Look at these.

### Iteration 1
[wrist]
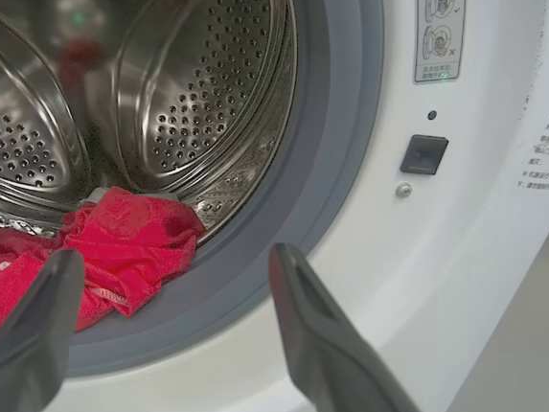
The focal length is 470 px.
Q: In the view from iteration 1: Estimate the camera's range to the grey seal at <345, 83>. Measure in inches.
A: 9.2 in.

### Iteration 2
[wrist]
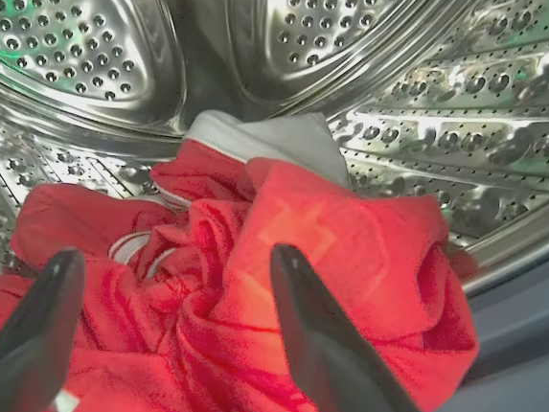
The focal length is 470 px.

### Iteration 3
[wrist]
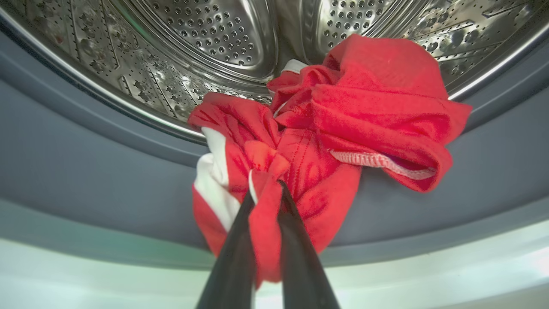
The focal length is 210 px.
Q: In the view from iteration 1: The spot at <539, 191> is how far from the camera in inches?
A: 11.2 in.

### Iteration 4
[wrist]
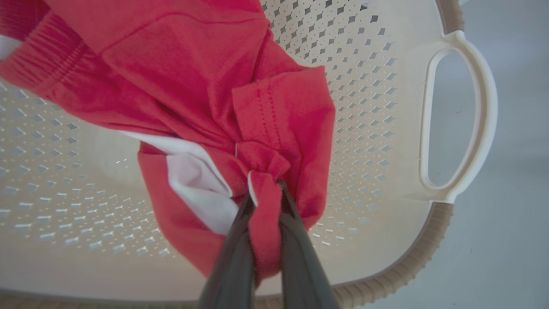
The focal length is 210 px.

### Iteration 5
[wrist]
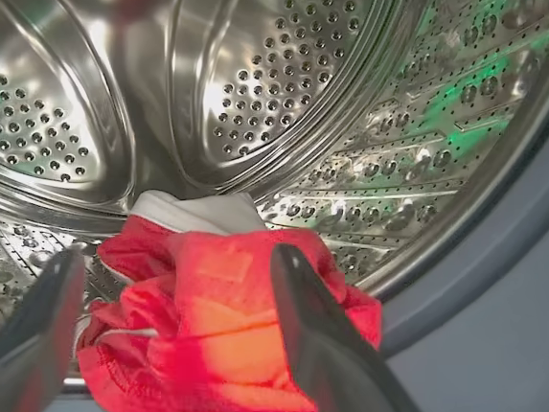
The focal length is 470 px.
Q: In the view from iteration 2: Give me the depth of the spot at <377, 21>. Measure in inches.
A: 14.9 in.
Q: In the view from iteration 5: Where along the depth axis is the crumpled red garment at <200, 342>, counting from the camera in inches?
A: 6.2 in.
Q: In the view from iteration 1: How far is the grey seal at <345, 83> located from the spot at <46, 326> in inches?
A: 7.5 in.
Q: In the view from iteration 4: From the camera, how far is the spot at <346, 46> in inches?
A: 6.5 in.
